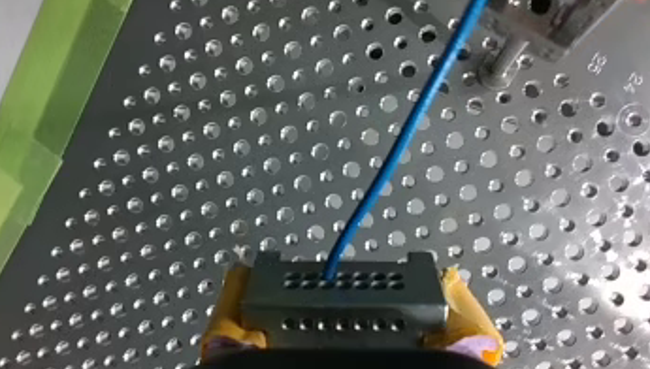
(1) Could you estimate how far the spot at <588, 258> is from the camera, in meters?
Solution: About 0.286 meters
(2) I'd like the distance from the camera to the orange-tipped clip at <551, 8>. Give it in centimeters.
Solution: About 17.0 centimeters
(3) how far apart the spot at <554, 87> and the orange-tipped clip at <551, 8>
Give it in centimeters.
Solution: About 12.6 centimeters
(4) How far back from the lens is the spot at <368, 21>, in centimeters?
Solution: About 30.4 centimeters
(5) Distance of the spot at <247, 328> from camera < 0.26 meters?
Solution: Yes
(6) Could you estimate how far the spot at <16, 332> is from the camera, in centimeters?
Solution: About 35.1 centimeters
